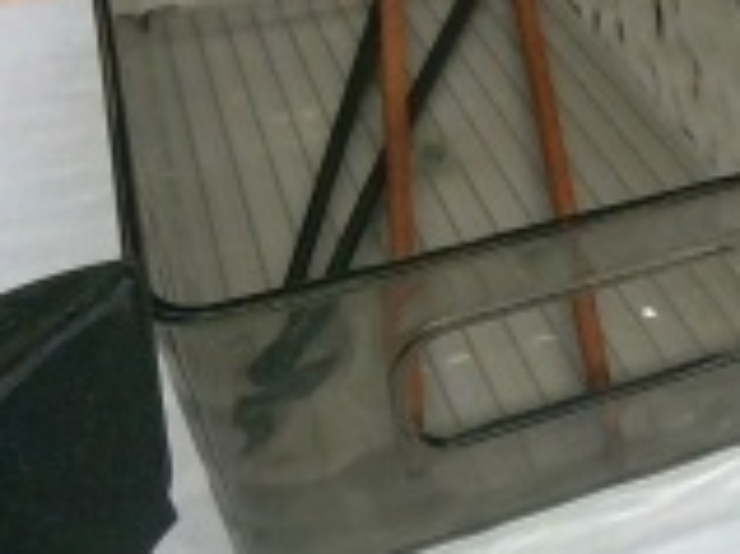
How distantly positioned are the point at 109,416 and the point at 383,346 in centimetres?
8.7

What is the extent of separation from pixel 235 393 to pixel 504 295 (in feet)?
0.148

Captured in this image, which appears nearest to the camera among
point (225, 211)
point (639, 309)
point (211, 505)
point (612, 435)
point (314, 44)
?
point (612, 435)

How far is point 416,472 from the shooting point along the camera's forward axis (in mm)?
189

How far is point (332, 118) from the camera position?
327 mm

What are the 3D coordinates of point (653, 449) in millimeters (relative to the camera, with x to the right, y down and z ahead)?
(59, 36, 205)

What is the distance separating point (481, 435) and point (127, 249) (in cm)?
7.0

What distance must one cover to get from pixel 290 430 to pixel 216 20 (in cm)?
24.3

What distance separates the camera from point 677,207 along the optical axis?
160 mm

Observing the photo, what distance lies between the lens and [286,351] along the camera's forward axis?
16.1 centimetres

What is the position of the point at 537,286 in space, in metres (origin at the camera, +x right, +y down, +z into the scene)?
(0.028, 0.002, 0.164)

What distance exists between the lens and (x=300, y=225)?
0.950 feet

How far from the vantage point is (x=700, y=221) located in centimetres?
16.4

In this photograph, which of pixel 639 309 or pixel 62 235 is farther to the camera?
pixel 62 235

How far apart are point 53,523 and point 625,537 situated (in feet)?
0.495

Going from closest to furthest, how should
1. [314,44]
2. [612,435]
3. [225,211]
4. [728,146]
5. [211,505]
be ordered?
[612,435] → [211,505] → [728,146] → [225,211] → [314,44]

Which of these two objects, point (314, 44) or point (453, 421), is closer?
point (453, 421)

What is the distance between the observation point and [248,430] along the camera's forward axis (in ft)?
0.565

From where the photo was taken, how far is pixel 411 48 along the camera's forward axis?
352 millimetres

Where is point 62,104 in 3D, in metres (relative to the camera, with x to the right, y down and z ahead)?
(-0.098, -0.056, 0.353)

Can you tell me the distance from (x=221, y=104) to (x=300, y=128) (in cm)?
3.1

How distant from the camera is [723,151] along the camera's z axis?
27.6 cm

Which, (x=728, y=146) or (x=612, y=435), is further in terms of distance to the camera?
(x=728, y=146)
